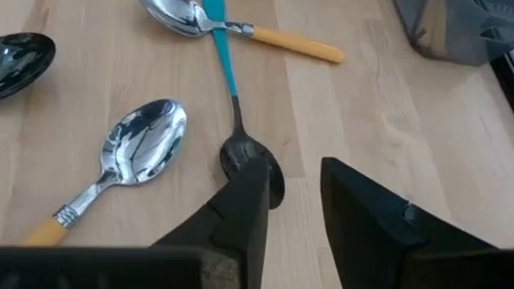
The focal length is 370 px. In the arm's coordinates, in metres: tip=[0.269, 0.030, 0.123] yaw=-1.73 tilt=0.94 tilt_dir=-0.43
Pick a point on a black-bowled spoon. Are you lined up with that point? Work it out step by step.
Black-bowled spoon: at (232, 96)
Going straight down, the gripper lands at: (197, 249)
Offset right in the picture ≈ 0.018 m
Offset up in the picture ≈ 0.111 m
Picture right, in the arm's axes = (cos(yaw), sin(yaw)) = (cos(-1.73), sin(-1.73)) = (-0.159, -0.987)
Picture up, in the arm's axes = (-sin(yaw), cos(yaw)) = (0.987, -0.159)
Move = offset right × picture right + offset up × picture up = 0.018 × (-0.159, -0.987) + 0.111 × (0.987, -0.159) = (0.107, -0.035) m
Target = tip + move = (0.269, 0.030) + (0.107, -0.035) = (0.376, -0.005) m
Length of the move = √(0.107² + (-0.035)²) = 0.113 m
Lined up (within 0.02 m)? 0.113 ≥ 0.02, so no
